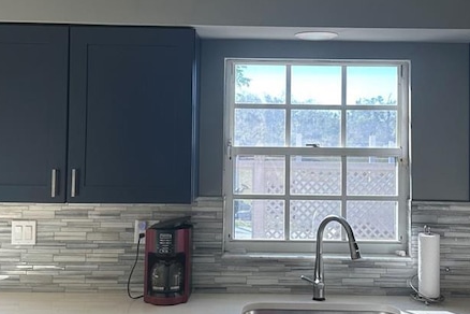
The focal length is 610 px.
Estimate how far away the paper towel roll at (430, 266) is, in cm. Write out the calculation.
Edges: (429, 231), (428, 301)
True size ≈ 32.5 cm
Size in the image = √((429 - 428)² + (301 - 231)²) = 70 px
Depth = focal length × true size / size in the image = 610 × 32.5 / 70 = 283.2 cm
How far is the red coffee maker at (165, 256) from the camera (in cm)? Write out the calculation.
Edges: (169, 219), (167, 305)
True size ≈ 38.8 cm
Size in the image = √((169 - 167)² + (305 - 219)²) = 86 px
Depth = focal length × true size / size in the image = 610 × 38.8 / 86 = 275.2 cm
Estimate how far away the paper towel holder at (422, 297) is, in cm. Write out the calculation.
Edges: (409, 280), (444, 300)
True size ≈ 19.0 cm
Size in the image = √((444 - 409)² + (300 - 280)²) = 40 px
Depth = focal length × true size / size in the image = 610 × 19.0 / 40 = 289.8 cm
